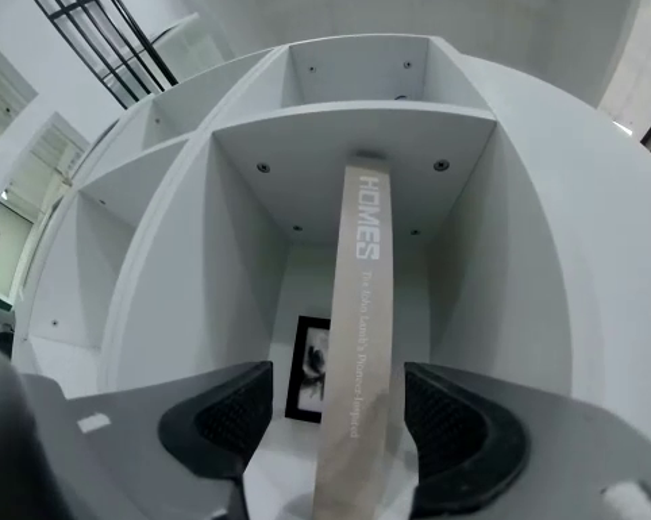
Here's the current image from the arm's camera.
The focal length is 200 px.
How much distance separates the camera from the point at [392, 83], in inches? Roughly 12.7 inches
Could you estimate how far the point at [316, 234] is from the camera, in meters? Roughly 0.336 meters
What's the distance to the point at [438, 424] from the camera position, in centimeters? Roughly 6.1 centimeters
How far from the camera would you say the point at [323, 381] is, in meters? Roughly 0.265 meters
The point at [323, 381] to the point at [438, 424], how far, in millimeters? Roughly 236 millimeters
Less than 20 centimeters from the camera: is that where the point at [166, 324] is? Yes
